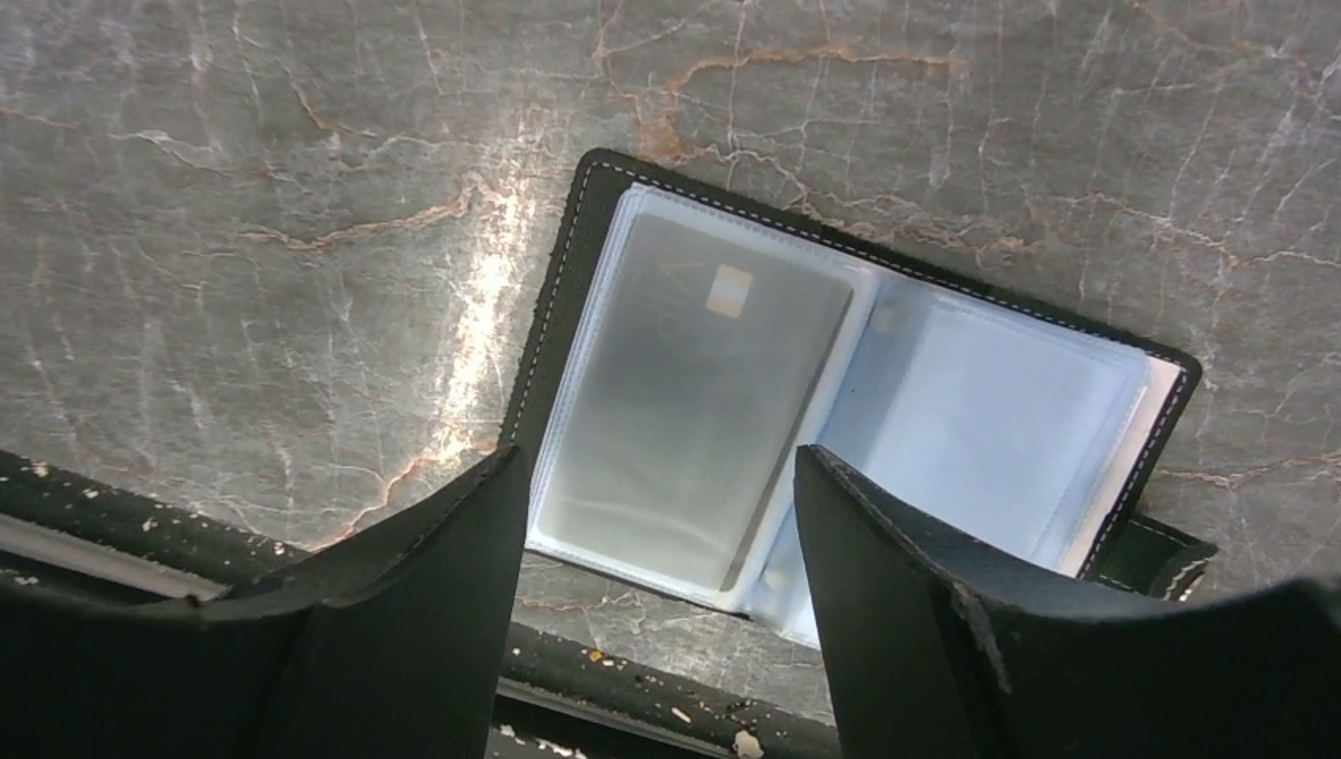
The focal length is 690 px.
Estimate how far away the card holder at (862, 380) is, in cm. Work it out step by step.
Actual size ≈ 14.1 cm
Opposite edges: (566, 358), (1101, 537)
Size in the image = √((1101 - 566)² + (537 - 358)²) = 564 px
Depth = focal length · actual size / size in the image = 690 · 14.1 / 564 = 17.2 cm
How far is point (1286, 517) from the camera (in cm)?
17.6
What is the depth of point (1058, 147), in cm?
15.6
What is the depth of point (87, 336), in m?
0.176
